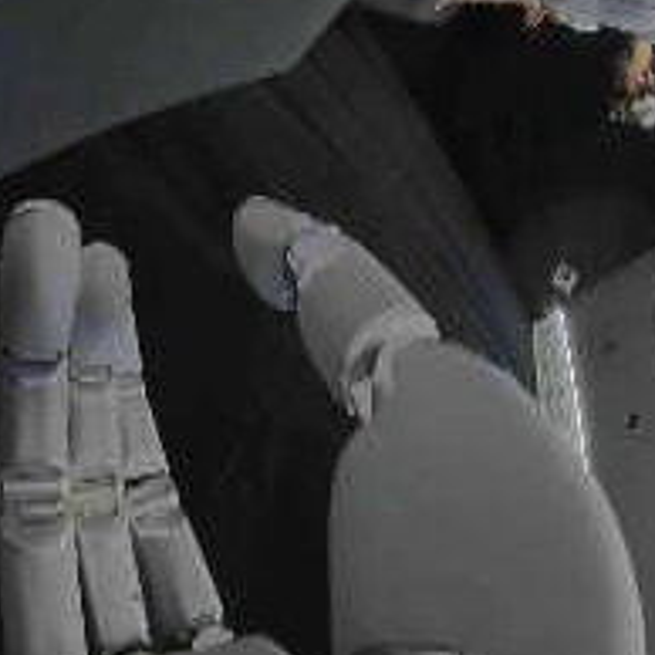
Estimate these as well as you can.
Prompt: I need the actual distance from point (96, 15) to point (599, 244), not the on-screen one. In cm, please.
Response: That's roughly 340.8 centimetres.

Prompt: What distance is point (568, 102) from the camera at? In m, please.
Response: Maybe 2.605 metres.

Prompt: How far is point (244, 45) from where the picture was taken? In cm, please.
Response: 54.6 centimetres, roughly.

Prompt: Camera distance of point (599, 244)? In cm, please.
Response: 294.6 centimetres or so.

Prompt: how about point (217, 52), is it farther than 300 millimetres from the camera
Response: Yes.

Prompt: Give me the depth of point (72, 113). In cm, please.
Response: I'd say 32.7 centimetres.

